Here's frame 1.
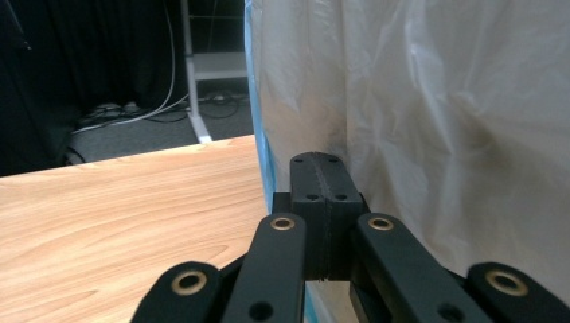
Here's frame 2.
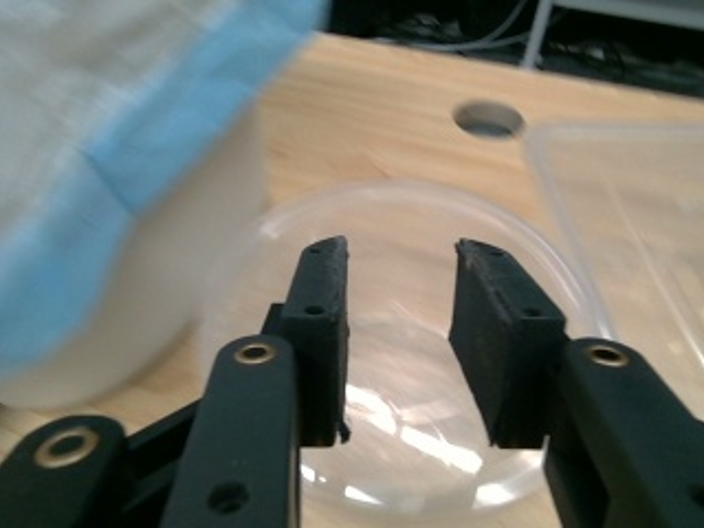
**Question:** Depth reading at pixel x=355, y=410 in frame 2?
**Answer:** Pixel x=355, y=410 in frame 2 sits about 0.19 metres away.

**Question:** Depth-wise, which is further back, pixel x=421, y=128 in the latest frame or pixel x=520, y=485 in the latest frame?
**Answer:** Farther: pixel x=421, y=128 in the latest frame

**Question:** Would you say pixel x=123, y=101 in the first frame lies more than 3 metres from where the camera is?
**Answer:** No.

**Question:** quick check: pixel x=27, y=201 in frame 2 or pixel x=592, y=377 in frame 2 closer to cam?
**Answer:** Pixel x=592, y=377 in frame 2 sits closer.

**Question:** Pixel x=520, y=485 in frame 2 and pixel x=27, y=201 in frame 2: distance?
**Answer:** It's about 0.18 metres.

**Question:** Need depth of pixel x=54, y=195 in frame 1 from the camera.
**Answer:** I'd estimate 0.28 metres.

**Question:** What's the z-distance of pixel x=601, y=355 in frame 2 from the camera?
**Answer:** Around 0.07 metres.

